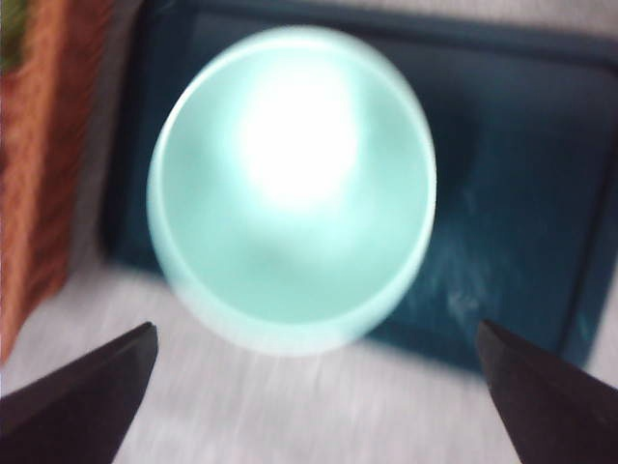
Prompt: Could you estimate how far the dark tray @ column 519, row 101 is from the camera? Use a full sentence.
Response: Relative to the camera, the dark tray @ column 519, row 101 sits at a depth of 7.9 inches.

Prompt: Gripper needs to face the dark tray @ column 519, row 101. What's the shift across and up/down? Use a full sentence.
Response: The planar move that aligns the end effector with the dark tray @ column 519, row 101 is 3.6 inches right and 2.1 inches up.

